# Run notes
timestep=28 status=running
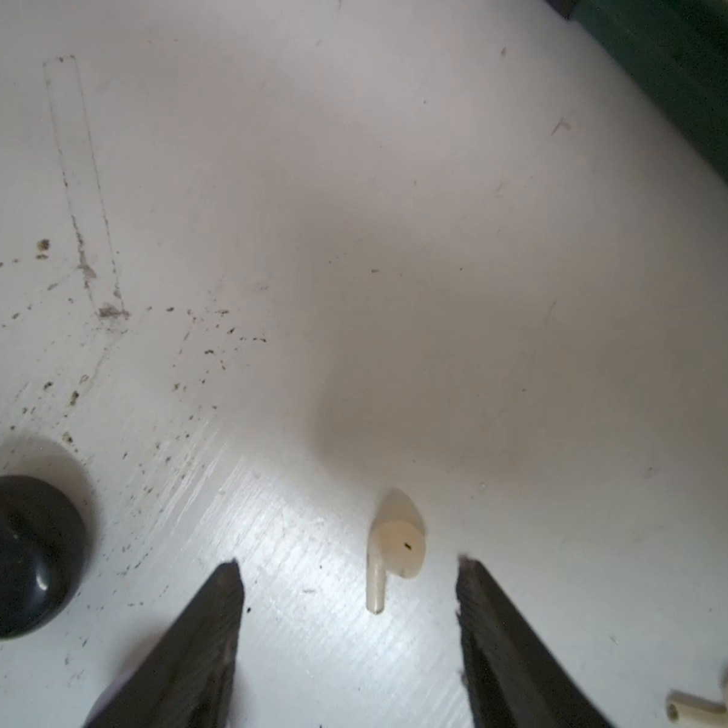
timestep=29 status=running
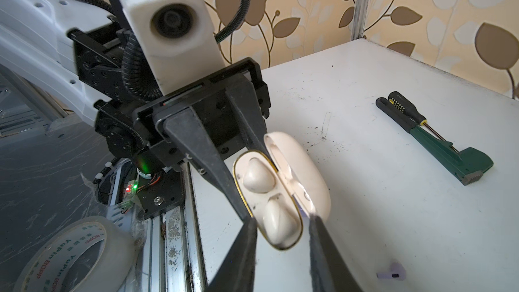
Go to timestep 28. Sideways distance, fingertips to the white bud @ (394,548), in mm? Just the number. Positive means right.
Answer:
17
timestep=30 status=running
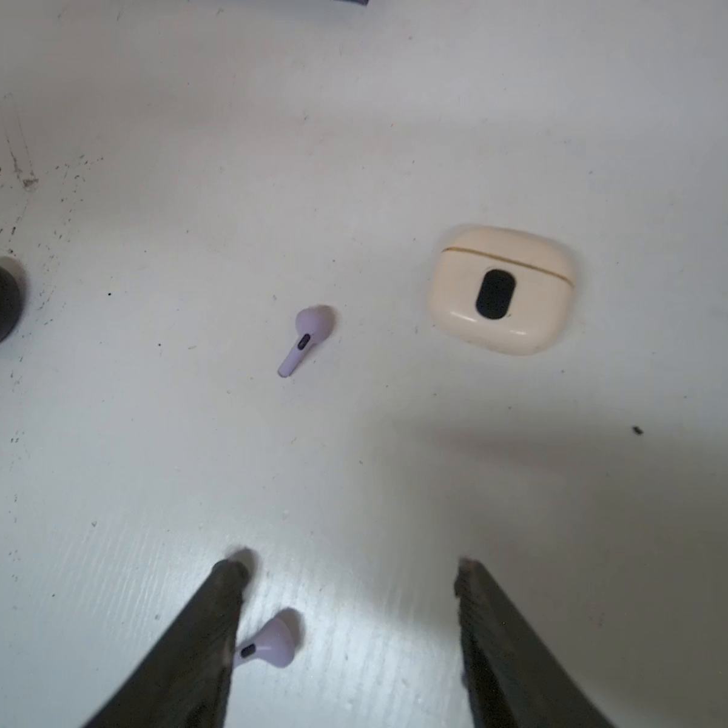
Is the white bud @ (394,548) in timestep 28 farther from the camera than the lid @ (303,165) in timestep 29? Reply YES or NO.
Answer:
YES
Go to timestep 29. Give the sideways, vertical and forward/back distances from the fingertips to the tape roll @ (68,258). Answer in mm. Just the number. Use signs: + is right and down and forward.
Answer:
[-288, 186, 90]
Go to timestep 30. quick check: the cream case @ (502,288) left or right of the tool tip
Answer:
right
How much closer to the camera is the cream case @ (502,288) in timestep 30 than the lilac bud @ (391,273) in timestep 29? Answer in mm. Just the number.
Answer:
76
